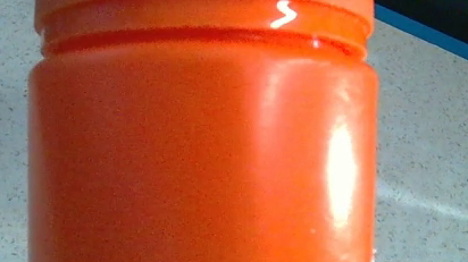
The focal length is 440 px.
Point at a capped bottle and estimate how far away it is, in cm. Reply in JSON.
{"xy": [200, 179], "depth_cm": 5.0}
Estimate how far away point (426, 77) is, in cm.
52.9
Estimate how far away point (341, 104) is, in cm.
5.5
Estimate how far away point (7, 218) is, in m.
0.328
